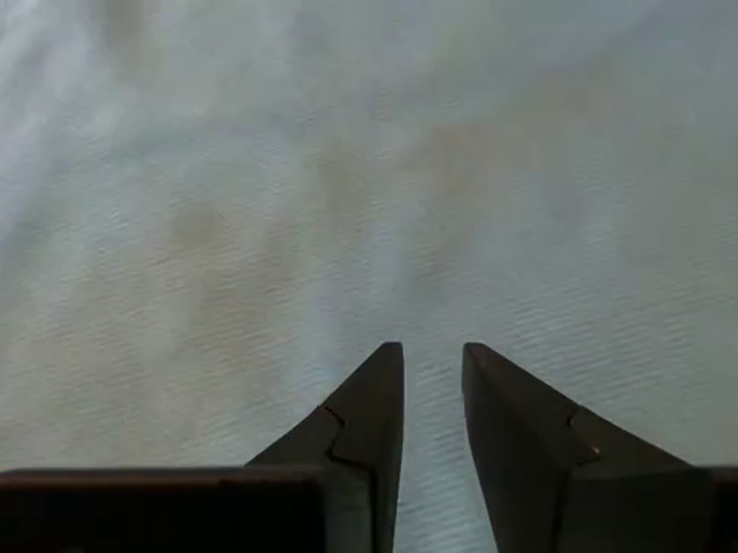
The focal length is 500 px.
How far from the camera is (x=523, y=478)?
7.0 cm

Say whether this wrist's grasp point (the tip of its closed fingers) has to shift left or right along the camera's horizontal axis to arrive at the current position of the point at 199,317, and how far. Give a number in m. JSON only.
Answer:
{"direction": "left", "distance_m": 0.063}

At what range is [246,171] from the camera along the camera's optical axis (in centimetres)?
15.7

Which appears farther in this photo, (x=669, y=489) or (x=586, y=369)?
(x=586, y=369)

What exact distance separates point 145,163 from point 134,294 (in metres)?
0.043

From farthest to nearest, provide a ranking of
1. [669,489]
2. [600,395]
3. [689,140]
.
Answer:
[689,140] > [600,395] > [669,489]

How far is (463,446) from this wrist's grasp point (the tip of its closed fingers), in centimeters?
3.1

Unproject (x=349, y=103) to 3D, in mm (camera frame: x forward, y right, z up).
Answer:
(163, -6, 56)

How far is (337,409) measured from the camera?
73mm

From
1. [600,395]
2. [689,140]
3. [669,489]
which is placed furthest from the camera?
[689,140]

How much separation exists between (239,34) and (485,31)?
0.280 ft

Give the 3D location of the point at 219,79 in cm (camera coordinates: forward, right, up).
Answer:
(17.0, -5.0, 6.6)

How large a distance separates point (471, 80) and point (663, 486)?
0.149 meters

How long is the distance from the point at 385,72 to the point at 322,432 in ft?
0.441

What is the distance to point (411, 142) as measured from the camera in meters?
0.157

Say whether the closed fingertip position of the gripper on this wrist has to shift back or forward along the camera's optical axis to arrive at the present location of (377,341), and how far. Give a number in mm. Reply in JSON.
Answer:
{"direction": "forward", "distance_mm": 28}

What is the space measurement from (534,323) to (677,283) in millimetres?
43

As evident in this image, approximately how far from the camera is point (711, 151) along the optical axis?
0.149m

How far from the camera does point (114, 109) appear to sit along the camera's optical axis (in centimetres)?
16.8

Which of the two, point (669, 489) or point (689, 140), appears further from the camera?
point (689, 140)

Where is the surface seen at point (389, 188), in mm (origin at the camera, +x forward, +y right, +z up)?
(152, 6, 27)

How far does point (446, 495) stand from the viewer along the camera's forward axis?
0.122m

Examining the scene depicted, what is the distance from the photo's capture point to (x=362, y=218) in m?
0.149

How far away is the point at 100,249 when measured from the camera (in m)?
0.152

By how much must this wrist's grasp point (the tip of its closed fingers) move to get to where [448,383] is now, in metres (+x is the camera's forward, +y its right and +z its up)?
(0.023, 0.006, -0.008)
